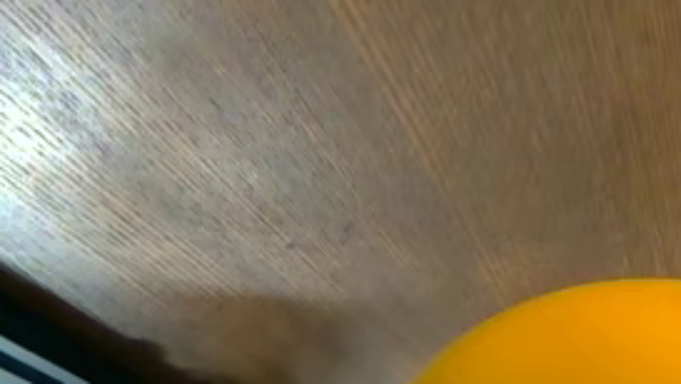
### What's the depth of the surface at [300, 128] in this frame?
The surface at [300, 128] sits about 26.8 cm away.

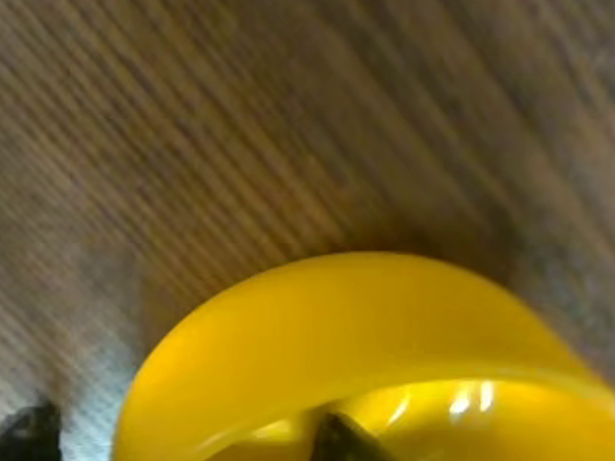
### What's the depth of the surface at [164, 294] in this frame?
The surface at [164, 294] sits about 9.3 cm away.

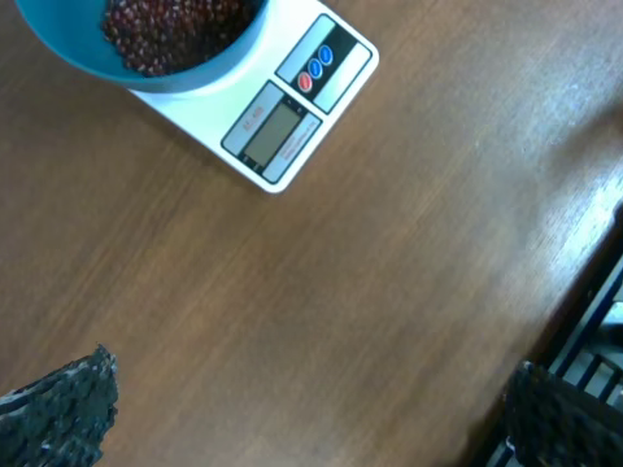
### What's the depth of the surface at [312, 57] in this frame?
The surface at [312, 57] sits about 34.8 cm away.

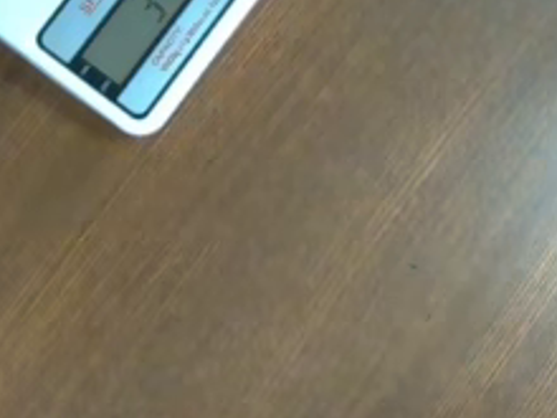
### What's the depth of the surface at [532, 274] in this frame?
The surface at [532, 274] sits about 37.0 cm away.

